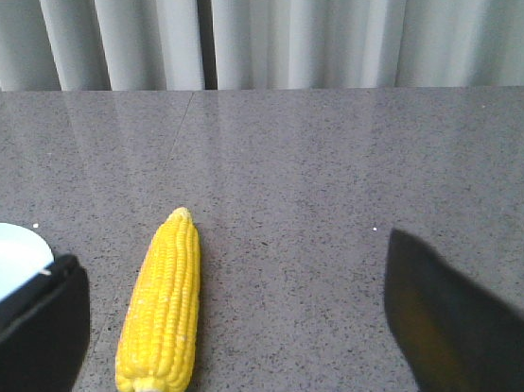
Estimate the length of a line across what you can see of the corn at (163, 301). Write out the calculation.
Physical span ~ 5.1 cm
Endpoints: (130, 299), (200, 304)
Span in the image = sqrt((200 - 130)**2 + (304 - 299)**2) = 70 px
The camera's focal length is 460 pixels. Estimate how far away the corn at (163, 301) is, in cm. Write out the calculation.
Distance from the camera = focal length * physical span / span in the image = 460 * 5.1 / 70 = 33.5 cm
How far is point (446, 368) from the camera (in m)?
0.090
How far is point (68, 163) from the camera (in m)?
0.576
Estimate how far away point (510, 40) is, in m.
0.696
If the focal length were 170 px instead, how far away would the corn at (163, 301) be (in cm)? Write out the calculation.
Distance from the camera = focal length * physical span / span in the image = 170 * 5.1 / 70 = 12.4 cm
